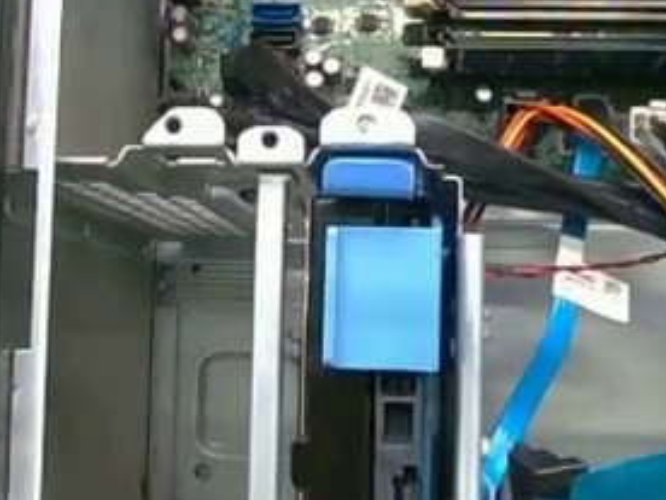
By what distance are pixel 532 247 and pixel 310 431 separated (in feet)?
0.55

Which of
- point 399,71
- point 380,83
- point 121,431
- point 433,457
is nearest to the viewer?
point 433,457

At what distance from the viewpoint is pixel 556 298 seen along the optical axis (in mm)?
261

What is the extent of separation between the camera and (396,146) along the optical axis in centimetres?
17.6

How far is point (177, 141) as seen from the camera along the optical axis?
0.18 m

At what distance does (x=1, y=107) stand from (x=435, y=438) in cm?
9.9

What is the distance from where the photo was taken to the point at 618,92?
12.04 inches

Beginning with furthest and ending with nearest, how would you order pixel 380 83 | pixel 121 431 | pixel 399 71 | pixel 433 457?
pixel 399 71 > pixel 121 431 > pixel 380 83 > pixel 433 457

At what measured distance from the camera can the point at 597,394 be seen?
12.77 inches

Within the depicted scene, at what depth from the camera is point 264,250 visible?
181 mm

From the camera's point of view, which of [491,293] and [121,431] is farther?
[491,293]

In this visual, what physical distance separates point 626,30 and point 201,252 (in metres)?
0.16

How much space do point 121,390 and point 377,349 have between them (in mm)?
144

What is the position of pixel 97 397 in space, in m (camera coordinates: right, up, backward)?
(-0.066, -0.042, -0.272)

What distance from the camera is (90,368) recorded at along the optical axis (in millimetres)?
265

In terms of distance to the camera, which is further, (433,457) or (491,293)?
(491,293)

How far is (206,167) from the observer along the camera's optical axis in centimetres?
19.6

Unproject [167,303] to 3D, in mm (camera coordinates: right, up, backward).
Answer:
(-57, -19, -335)

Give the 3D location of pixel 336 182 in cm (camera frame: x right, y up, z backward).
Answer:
(0.1, 1.2, -17.2)

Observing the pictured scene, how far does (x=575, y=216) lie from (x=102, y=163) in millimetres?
143

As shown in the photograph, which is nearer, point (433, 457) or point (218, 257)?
point (433, 457)

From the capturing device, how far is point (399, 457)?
0.580 ft
